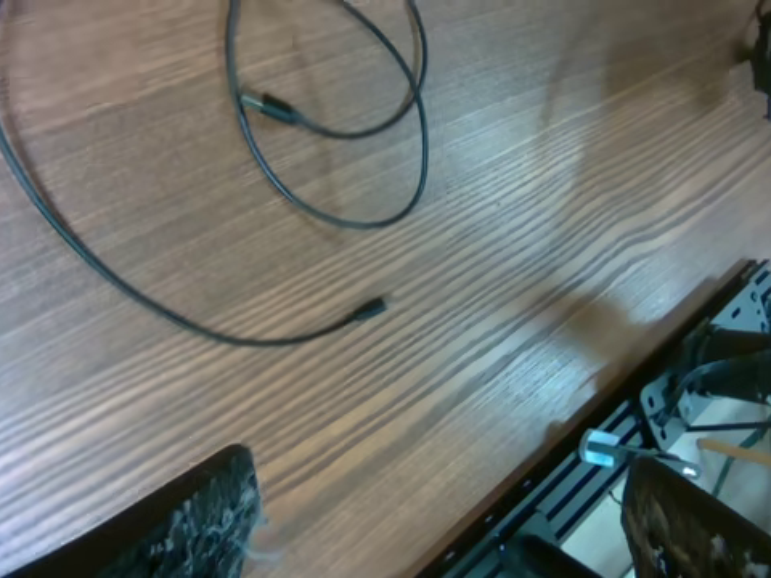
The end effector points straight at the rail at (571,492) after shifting ten centimetres to the right and twenty-six centimetres down.
